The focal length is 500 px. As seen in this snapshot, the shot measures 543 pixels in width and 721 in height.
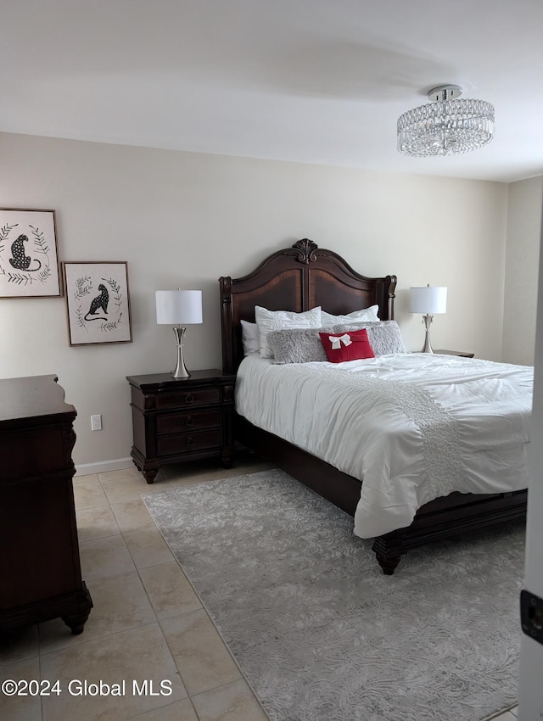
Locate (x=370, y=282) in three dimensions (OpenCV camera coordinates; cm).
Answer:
(99, -78, 500)

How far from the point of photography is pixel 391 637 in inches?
80.0

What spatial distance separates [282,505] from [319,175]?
3.05 m

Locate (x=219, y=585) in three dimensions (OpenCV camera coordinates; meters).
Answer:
(-0.25, 1.09, 2.43)

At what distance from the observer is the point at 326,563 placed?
2607mm

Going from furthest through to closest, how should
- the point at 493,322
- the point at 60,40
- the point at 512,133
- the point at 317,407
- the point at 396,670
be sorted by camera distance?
1. the point at 493,322
2. the point at 512,133
3. the point at 317,407
4. the point at 60,40
5. the point at 396,670

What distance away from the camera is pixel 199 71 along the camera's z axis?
2.67 meters

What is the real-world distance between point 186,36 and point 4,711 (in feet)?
9.16

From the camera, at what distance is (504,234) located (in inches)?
228

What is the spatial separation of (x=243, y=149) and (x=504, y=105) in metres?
1.97

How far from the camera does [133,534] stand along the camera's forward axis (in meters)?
2.97

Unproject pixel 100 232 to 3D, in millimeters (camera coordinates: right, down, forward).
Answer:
(-1342, -1002, 3934)

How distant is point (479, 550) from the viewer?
2.70m

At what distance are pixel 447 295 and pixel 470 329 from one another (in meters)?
0.53

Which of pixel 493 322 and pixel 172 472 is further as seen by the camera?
pixel 493 322

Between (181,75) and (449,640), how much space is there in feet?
9.88

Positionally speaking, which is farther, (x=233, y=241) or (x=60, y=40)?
(x=233, y=241)

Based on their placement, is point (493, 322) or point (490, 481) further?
point (493, 322)

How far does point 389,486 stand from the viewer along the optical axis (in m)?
2.37

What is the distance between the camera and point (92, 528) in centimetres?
306

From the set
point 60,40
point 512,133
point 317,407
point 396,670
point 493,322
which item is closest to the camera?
point 396,670

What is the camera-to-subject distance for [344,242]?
491 cm

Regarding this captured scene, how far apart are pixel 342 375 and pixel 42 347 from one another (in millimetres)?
2281
